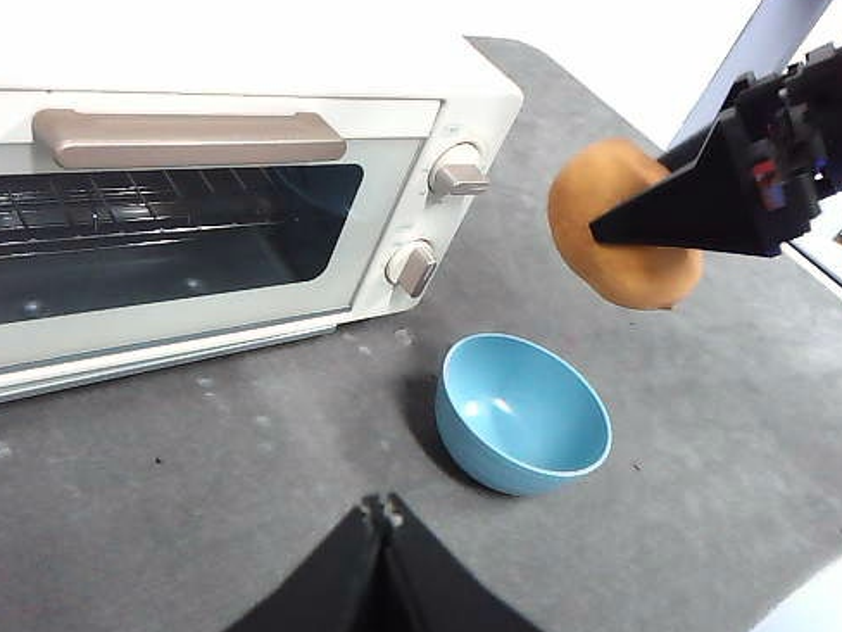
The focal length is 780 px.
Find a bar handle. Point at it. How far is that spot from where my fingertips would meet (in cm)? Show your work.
Where the fingertips would meet: at (386, 550), depth ≈ 12.3 cm
Bar handle: at (81, 140), depth ≈ 30.1 cm
Ahead = object depth − fingertip depth = 30.1 − 12.3 = 17.8 cm
Right of the fingertips ≈ -11.5 cm
Down from the fingertips ≈ -11.4 cm
Total distance = √(ahead² + right² + down²) = √(17.8² + (-11.5)² + (-11.4)²) = 24.1 cm
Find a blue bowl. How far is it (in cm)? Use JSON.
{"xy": [523, 422], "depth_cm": 55.7}
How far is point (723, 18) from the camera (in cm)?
152.6
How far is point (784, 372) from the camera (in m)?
0.77
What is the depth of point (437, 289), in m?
0.67
